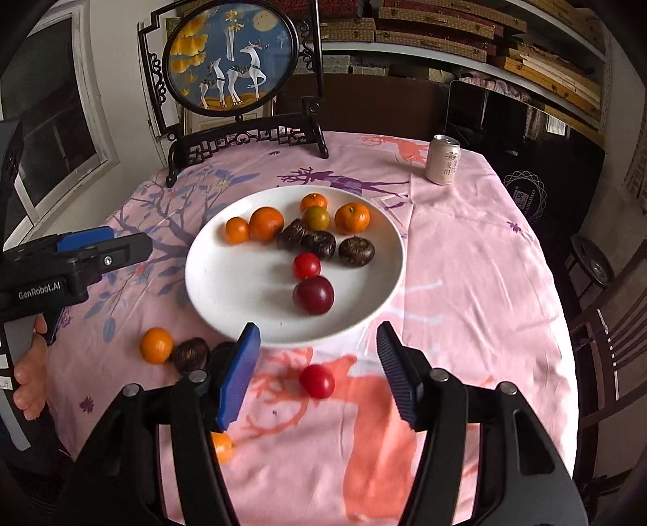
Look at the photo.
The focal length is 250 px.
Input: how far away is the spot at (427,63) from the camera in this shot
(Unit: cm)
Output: About 82 cm
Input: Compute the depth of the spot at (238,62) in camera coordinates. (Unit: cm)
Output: About 38 cm
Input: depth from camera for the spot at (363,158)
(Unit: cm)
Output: About 50 cm
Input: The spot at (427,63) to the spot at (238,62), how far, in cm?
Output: About 97 cm
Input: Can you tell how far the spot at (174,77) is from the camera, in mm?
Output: About 361 mm
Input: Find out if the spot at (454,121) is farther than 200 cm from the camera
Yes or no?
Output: No
